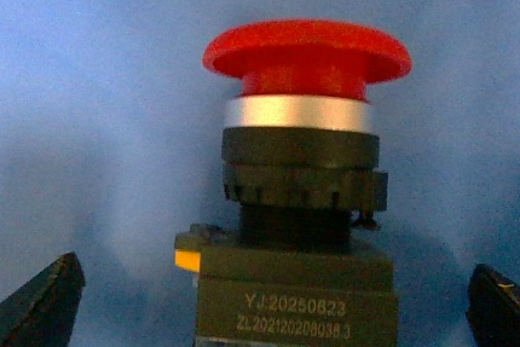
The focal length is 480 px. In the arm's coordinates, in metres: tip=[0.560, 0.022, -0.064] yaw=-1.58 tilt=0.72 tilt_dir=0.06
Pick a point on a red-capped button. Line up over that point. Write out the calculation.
Red-capped button: pixel (307, 61)
Spot straight below the gripper: (265, 259)
Offset right in the picture ≈ 0.006 m
Offset up in the picture ≈ 0.032 m
Picture right, in the arm's axes = (cos(yaw), sin(yaw)) = (cos(-1.58), sin(-1.58)) = (-0.009, -1.000)
Picture up, in the arm's axes = (-sin(yaw), cos(yaw)) = (1.000, -0.009)
Move = offset right × picture right + offset up × picture up = 0.006 × (-0.009, -1.000) + 0.032 × (1.000, -0.009) = (0.032, -0.006) m
New position = tip + move = (0.560, 0.022) + (0.032, -0.006) = (0.592, 0.016) m
Length of the move = √(0.032² + (-0.006)²) = 0.033 m
Lined up before moving (within 0.02 m)? 0.033 ≥ 0.02, so no
